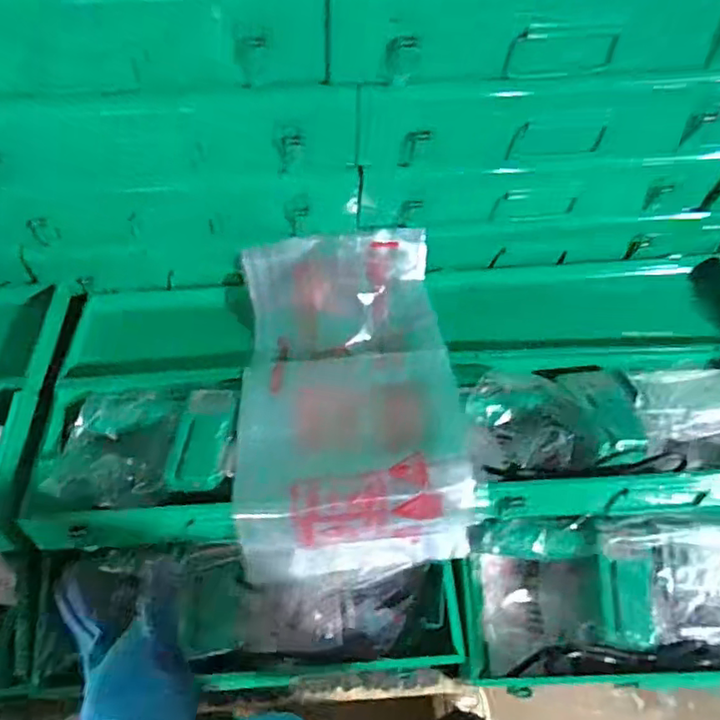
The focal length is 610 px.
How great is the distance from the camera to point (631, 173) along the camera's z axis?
2.038 ft

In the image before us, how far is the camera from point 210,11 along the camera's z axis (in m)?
0.469

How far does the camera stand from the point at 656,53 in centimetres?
51.5

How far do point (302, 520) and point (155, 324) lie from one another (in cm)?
30.8

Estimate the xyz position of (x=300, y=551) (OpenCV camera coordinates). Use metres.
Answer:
(-0.052, 0.169, 0.507)

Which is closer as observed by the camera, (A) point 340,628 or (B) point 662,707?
(A) point 340,628

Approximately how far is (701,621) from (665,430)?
17.6 cm

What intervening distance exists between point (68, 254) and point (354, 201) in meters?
0.298

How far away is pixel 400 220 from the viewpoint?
0.643m

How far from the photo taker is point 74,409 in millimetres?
561

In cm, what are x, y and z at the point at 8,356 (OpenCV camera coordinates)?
(-39.6, 0.2, 67.4)

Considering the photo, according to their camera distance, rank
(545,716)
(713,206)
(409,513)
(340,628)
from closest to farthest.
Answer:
(409,513)
(340,628)
(713,206)
(545,716)

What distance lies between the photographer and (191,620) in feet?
1.653

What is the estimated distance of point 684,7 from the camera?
485 mm

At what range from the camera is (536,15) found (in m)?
0.476

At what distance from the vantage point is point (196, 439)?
0.518 metres

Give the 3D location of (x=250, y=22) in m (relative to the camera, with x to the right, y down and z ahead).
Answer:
(-0.081, -0.236, 0.474)

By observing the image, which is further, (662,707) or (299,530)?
(662,707)

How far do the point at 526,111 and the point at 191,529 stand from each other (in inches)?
17.78

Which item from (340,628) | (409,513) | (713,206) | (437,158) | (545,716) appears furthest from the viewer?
(545,716)

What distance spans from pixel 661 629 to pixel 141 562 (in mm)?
452

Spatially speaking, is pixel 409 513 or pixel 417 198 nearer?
pixel 409 513

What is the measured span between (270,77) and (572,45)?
229mm
